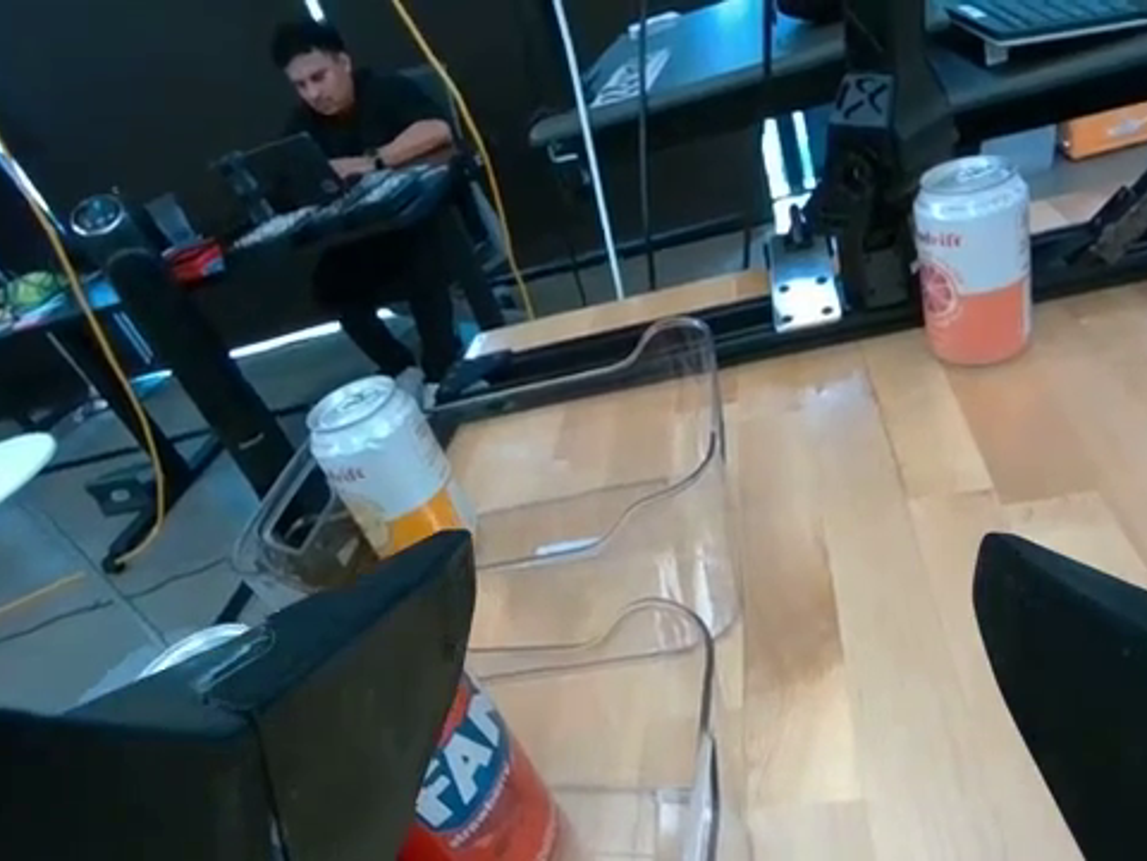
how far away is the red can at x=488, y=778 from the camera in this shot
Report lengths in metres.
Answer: Looks like 0.275 metres.
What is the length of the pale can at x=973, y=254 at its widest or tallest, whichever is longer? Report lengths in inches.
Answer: I'd put the pale can at x=973, y=254 at 5.1 inches.
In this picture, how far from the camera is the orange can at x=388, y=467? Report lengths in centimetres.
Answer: I'd estimate 43.9 centimetres.
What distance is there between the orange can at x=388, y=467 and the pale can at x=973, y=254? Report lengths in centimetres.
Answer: About 36.9 centimetres, straight-line.
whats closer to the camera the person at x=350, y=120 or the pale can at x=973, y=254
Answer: The pale can is nearer.
